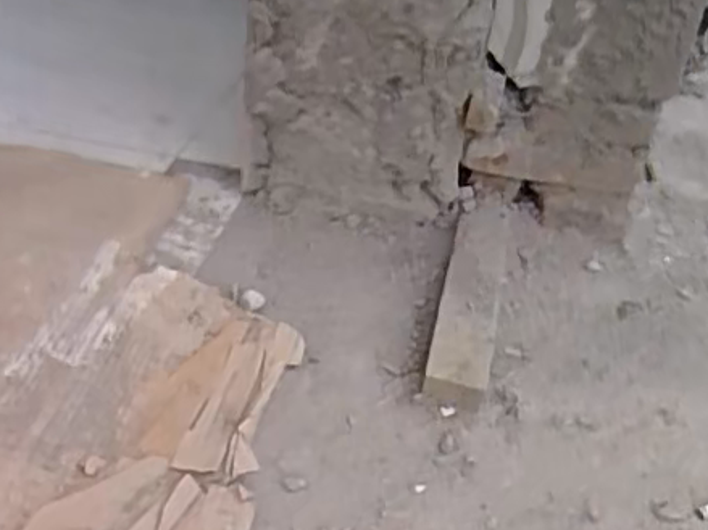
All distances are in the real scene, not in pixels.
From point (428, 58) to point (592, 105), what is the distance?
0.197 metres

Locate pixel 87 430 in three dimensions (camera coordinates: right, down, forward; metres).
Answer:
(-0.223, 0.139, 0.770)

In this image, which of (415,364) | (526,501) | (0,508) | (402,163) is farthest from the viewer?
(402,163)

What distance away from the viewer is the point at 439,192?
3.506 ft

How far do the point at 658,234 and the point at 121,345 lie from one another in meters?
0.629

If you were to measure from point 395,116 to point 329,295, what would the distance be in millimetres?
202

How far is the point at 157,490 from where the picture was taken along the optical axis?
0.721 m

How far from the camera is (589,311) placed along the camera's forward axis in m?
0.998

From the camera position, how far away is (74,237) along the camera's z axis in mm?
980

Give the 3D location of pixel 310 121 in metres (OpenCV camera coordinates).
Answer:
(-0.048, -0.158, 1.023)

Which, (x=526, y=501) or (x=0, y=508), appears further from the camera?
(x=526, y=501)

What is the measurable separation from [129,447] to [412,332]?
1.004 feet

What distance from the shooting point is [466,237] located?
102.9 centimetres

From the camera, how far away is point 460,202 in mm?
1065

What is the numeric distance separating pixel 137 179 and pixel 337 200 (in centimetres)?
24.0

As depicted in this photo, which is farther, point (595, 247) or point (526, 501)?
point (595, 247)

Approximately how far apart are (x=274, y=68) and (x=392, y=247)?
23.7 cm

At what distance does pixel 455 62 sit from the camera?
0.949 meters

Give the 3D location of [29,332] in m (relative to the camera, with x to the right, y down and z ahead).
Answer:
(-0.299, 0.063, 0.845)

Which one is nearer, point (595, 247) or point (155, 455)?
point (155, 455)

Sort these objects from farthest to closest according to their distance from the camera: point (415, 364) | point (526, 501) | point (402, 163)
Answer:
point (402, 163)
point (415, 364)
point (526, 501)

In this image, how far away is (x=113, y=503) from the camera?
27.76 inches

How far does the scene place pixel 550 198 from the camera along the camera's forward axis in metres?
1.061
